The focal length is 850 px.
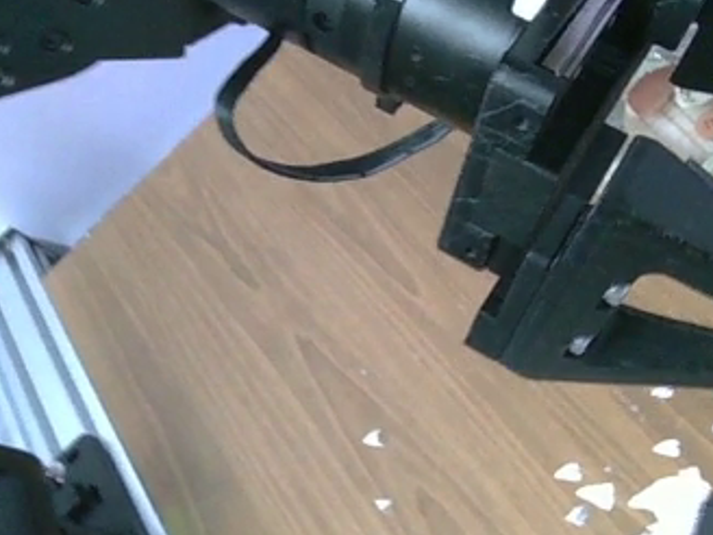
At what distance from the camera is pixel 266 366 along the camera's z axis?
20.29 inches

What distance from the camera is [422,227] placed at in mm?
506

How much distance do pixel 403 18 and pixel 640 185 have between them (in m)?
0.077

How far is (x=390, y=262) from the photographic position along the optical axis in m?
0.507

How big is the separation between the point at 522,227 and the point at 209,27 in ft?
0.343

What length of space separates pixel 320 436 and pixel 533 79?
34.5cm

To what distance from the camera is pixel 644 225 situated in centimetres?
15.0

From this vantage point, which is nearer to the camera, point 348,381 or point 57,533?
point 57,533

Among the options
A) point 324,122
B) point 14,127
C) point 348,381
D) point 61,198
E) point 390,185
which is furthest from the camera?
point 61,198

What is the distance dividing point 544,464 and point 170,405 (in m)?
0.241

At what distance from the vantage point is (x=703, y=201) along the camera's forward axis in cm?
15.5

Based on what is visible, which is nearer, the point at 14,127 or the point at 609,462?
the point at 609,462

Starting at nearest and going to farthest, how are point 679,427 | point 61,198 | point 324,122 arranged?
point 679,427
point 324,122
point 61,198

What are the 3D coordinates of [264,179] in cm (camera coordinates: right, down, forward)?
(-6.3, -6.0, 58.3)

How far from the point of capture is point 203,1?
0.757 feet

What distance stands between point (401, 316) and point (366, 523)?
11.6 cm

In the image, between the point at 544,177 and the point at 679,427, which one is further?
the point at 679,427

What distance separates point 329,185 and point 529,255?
0.387 metres

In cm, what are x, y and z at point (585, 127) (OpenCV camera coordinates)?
(5.0, -3.1, 18.6)

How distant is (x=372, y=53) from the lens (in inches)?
8.20

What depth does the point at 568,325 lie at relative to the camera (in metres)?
0.176

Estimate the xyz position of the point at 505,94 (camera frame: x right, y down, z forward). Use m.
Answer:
(0.029, -0.033, 0.166)

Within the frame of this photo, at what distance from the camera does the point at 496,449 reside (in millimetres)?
429
